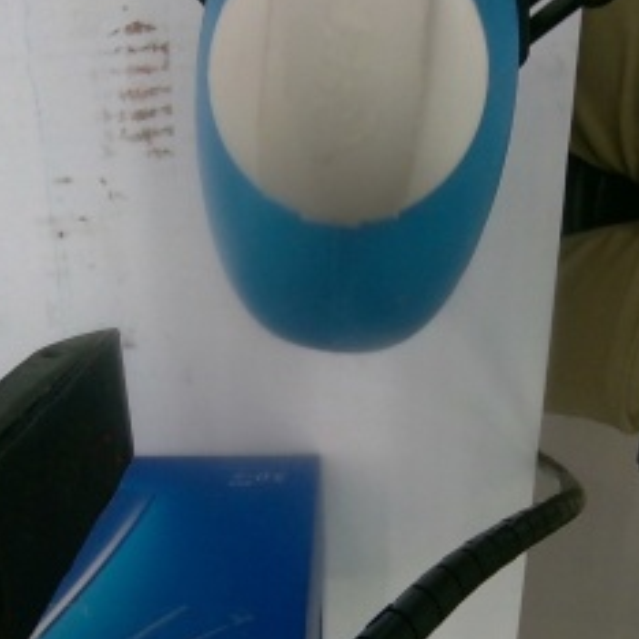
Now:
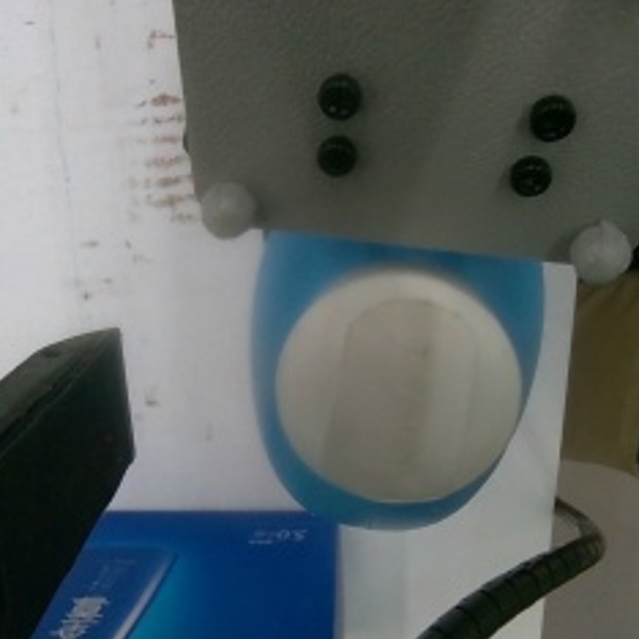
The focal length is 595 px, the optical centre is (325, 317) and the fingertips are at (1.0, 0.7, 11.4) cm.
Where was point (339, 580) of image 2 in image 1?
[319, 518]
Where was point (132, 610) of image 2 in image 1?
[101, 552]
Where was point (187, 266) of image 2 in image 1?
[163, 203]
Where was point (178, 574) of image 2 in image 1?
[154, 516]
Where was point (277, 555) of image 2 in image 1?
[255, 496]
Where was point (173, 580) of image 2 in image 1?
[147, 521]
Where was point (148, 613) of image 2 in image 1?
[117, 556]
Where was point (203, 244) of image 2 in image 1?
[179, 180]
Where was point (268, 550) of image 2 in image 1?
[246, 494]
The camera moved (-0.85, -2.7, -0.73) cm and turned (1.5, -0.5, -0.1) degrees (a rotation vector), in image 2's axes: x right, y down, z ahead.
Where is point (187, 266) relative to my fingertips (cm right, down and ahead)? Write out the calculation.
In image 1: (163, 203)
Lens distortion: small
With the camera's turn undone = (163, 203) rotated by (-1.5, 0.5, 0.1) degrees = (169, 219)
Disparity in y = 219 − 266 = -47 px
Pixels from centre = 219 − 317 = -98 px
Depth = (focal length × move down − pixels from centre × move ahead) ÷ disparity = (595 × (-2.7) − (-98) × (-0.73)) ÷ (-47) = (-1606.5 − 71.54) ÷ (-47) = -1678.04 ÷ (-47) = 35.7 cm
Right of the camera = (x − centre x) × depth ÷ focal length = (187 − 325) × 35.7 ÷ 595 = -8.3 cm
Down from the camera = (y − centre y) × depth ÷ focal length = (266 − 317) × 35.7 ÷ 595 = -3.1 cm
From the fingertips = (right, down, depth) − fingertips = (-8.3, -3.1, 35.7) − (1.0, 0.7, 11.4) = (-9.3, -3.8, 24.3) cm
Between the fingers? no
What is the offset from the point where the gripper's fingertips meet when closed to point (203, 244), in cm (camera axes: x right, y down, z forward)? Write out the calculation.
In image 1: (179, 180)
Lens distortion: small
With the camera's turn undone = (179, 180) rotated by (-1.5, 0.5, 0.1) degrees = (186, 196)
Disparity in y = 196 − 244 = -48 px
Pixels from centre = 196 − 317 = -121 px
Depth = (focal length × move down − pixels from centre × move ahead) ÷ disparity = (595 × (-2.7) − (-121) × (-0.73)) ÷ (-48) = (-1606.5 − 88.33) ÷ (-48) = -1694.83 ÷ (-48) = 35.3 cm
Right of the camera = (x − centre x) × depth ÷ focal length = (203 − 325) × 35.3 ÷ 595 = -7.2 cm
Down from the camera = (y − centre y) × depth ÷ focal length = (244 − 317) × 35.3 ÷ 595 = -4.3 cm
From the fingertips = (right, down, depth) − fingertips = (-7.2, -4.3, 35.3) − (1.0, 0.7, 11.4) = (-8.2, -5.0, 23.9) cm
Between the fingers? no
